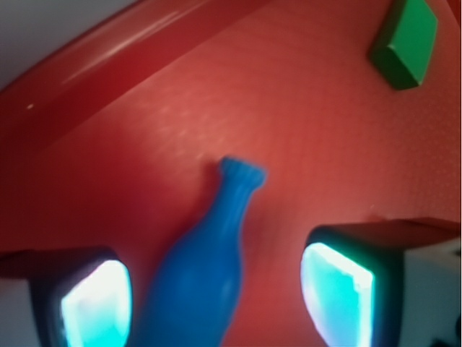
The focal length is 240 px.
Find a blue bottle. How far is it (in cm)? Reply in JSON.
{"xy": [195, 290], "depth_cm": 7.8}
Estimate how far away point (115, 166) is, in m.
0.092
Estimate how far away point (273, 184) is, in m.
0.112
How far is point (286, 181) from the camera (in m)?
0.114
